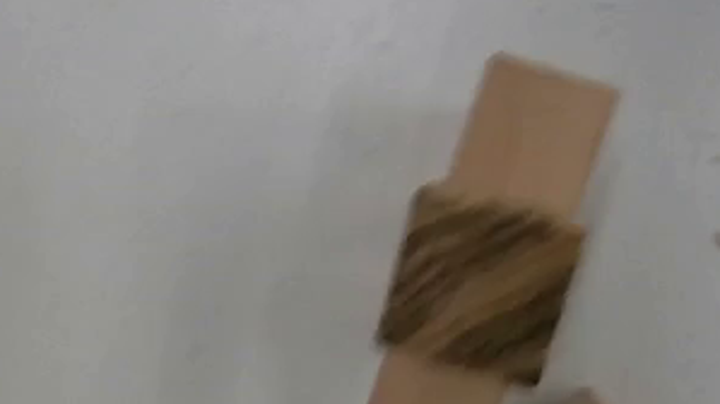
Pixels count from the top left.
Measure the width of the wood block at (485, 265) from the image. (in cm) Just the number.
2.9
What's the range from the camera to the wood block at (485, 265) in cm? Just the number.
16.3
